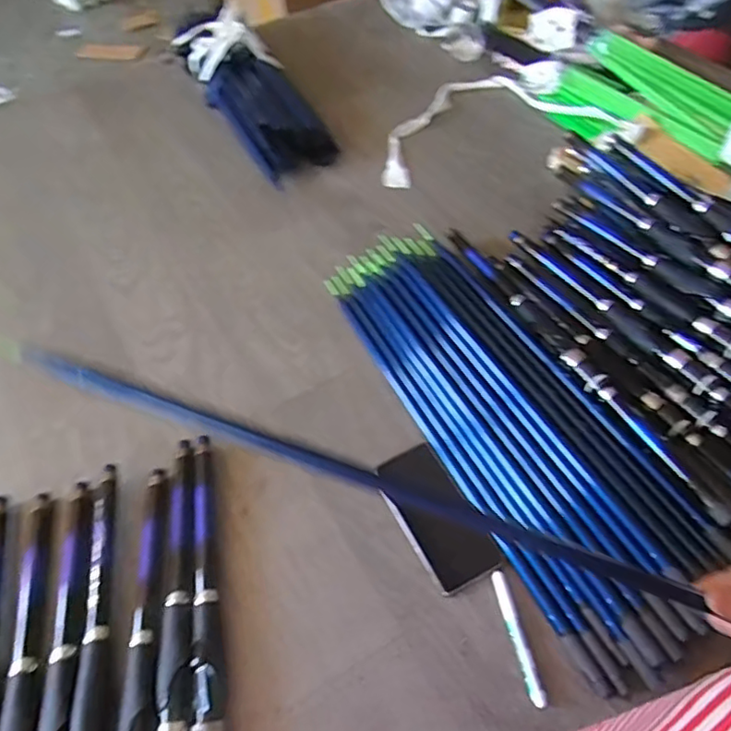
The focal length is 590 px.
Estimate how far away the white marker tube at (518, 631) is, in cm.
56.0
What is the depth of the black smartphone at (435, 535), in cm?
63.4
